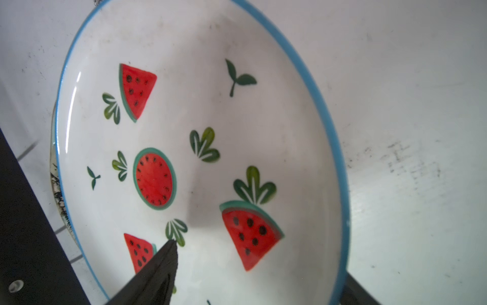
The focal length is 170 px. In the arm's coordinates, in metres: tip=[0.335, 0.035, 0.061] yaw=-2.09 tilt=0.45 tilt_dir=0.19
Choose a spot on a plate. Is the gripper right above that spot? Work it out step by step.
Plate: at (200, 157)
Spot straight below the gripper: (249, 229)
Offset right in the image ≈ -0.033 m
Offset up in the image ≈ 0.043 m
Image right, in the arm's axes = (cos(yaw), sin(yaw)) = (cos(-2.09), sin(-2.09)) = (-0.496, -0.868)
Image up, in the arm's axes = (-sin(yaw), cos(yaw)) = (0.868, -0.496)
Move = offset right * image right + offset up * image up = -0.033 * (-0.496, -0.868) + 0.043 * (0.868, -0.496) = (0.054, 0.007) m
New position = tip + move = (0.335, 0.035) + (0.054, 0.007) = (0.389, 0.042) m
Length of the move = sqrt(0.054^2 + 0.007^2) = 0.054 m
Lined up (within 0.02 m)? 0.054 >= 0.02, so no
